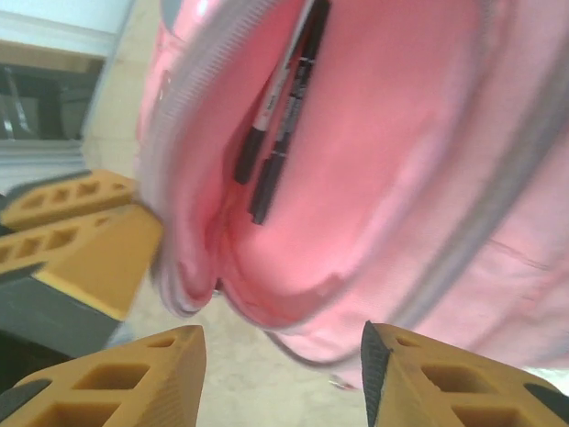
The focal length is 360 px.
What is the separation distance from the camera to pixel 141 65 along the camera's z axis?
532 mm

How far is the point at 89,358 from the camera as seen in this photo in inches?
2.86

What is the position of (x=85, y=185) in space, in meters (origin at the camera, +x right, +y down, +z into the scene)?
(-0.080, -0.011, 0.144)

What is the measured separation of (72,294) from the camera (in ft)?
0.343

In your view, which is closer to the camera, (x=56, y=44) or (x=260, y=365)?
(x=260, y=365)

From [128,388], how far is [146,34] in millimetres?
550

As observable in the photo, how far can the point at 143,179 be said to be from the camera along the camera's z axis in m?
0.132

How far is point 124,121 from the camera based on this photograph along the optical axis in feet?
1.992

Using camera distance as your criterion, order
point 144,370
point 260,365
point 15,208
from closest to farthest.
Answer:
point 144,370, point 15,208, point 260,365

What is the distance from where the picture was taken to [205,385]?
541 millimetres

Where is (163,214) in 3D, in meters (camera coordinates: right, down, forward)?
(-0.046, 0.000, 0.136)

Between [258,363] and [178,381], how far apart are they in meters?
0.391

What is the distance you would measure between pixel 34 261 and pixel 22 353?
2.7 centimetres

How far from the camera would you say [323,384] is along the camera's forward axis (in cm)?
35.8

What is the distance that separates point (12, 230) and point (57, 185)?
23mm

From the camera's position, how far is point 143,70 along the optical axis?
0.530m

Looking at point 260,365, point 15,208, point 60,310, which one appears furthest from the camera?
point 260,365

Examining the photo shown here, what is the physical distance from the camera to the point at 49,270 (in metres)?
0.103

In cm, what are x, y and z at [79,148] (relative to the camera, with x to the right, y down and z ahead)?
(-47.1, -15.0, 82.0)

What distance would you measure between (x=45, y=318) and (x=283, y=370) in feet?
1.111

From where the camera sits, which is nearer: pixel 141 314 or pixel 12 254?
pixel 12 254

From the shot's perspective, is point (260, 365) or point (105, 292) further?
point (260, 365)
